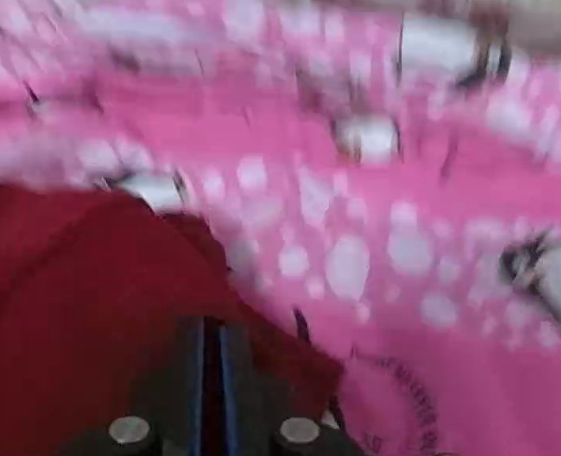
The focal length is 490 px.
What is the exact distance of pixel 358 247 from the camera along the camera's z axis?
0.541 ft

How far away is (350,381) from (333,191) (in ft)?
0.25

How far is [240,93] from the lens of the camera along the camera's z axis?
21.2 cm

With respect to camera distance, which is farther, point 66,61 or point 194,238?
point 66,61

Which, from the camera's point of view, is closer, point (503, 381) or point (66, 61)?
point (503, 381)

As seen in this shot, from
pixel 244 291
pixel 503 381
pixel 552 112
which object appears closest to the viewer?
pixel 503 381

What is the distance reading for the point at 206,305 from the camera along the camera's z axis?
0.450 feet

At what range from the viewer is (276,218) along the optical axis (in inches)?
7.03

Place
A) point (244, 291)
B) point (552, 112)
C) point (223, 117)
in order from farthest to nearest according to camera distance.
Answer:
point (223, 117) > point (552, 112) > point (244, 291)

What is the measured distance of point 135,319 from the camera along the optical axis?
0.13 m

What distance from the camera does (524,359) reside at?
13.1 centimetres

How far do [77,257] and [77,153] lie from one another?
94 mm

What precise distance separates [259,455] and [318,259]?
0.09 meters

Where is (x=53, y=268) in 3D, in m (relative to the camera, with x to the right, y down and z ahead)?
(-0.074, 0.014, 0.146)

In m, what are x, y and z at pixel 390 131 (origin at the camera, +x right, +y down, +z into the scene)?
(0.047, -0.040, 0.200)

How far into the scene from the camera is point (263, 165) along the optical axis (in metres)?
0.20

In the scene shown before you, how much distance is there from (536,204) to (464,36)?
2.93 inches

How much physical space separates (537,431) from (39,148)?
25.0cm

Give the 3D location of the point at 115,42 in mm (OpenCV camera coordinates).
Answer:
(-76, -88, 208)

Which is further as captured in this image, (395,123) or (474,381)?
(395,123)

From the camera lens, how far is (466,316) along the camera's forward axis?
0.14 meters

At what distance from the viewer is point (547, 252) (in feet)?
0.53

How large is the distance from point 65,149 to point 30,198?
6.0 cm
